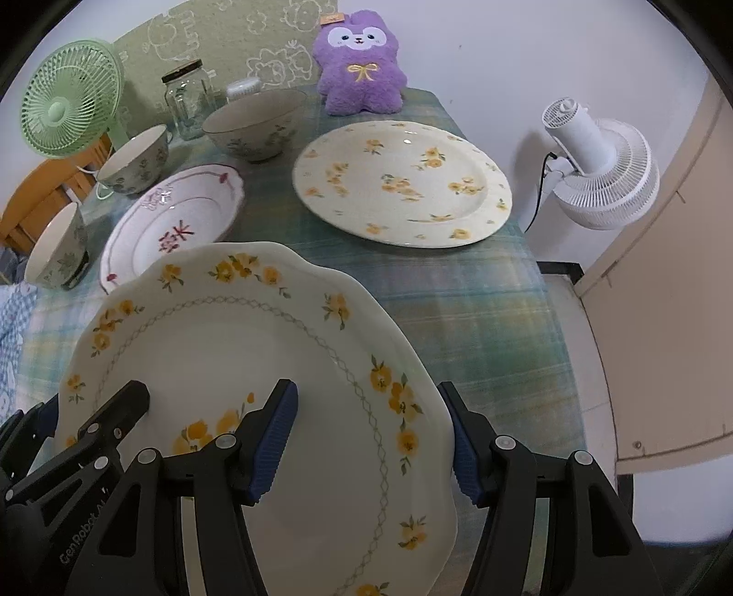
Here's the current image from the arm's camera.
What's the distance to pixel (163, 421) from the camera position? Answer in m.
0.116 meters, roughly.
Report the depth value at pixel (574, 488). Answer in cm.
The depth is 5.0 centimeters.
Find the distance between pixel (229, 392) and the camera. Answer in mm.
Depth: 126 millimeters.
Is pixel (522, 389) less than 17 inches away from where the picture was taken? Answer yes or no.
yes
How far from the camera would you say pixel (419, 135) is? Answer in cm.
Roughly 27.9 centimeters.
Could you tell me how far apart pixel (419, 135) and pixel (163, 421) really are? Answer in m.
It comes to 0.358 meters.
